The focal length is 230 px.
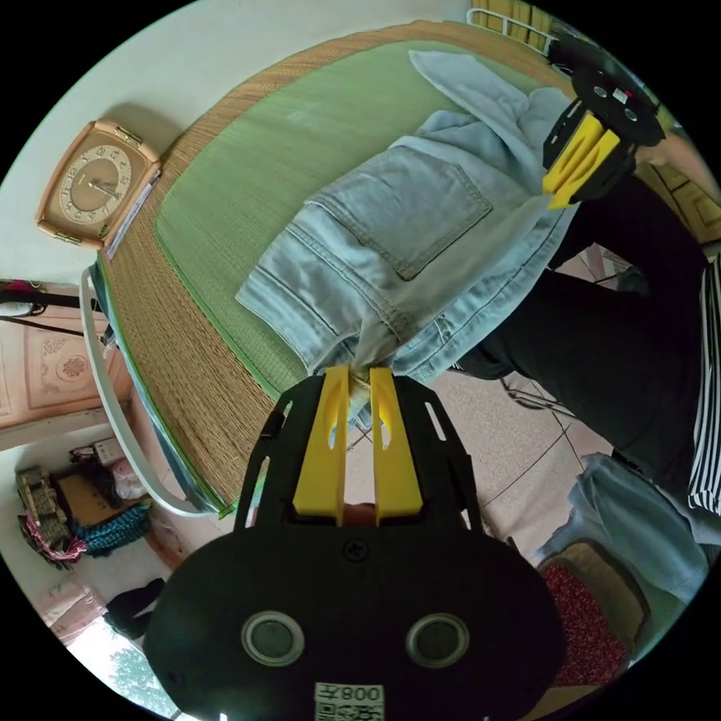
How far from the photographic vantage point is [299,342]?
0.357 metres

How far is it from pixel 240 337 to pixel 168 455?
0.407 m

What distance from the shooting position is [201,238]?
0.417 metres

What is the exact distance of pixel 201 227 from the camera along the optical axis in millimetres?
418

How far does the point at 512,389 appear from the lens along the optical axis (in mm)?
947

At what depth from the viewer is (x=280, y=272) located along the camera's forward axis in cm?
34.9

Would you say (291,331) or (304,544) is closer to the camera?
(304,544)

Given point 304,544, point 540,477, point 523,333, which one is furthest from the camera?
point 540,477

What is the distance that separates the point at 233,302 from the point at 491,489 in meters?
1.365

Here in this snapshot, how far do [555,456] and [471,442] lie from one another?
56.0 cm

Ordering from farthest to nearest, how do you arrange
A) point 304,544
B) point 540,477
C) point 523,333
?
point 540,477
point 523,333
point 304,544

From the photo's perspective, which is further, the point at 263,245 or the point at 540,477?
the point at 540,477

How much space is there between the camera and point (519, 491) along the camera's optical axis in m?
0.954

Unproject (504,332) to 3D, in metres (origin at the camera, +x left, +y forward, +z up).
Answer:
(-0.249, 0.351, 0.052)

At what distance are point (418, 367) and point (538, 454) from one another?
1.156 m

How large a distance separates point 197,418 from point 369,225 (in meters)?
0.503

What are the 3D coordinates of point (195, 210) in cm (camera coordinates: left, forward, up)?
(42.0, 42.5, 39.9)

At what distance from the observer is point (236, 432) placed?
15.62 inches

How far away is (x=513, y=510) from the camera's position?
3.150 ft

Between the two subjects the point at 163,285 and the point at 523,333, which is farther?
the point at 163,285

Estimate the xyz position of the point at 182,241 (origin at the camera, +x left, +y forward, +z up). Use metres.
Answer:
(0.448, 0.431, 0.314)

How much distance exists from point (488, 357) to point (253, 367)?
1.539 ft

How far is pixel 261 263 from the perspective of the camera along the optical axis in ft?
1.171
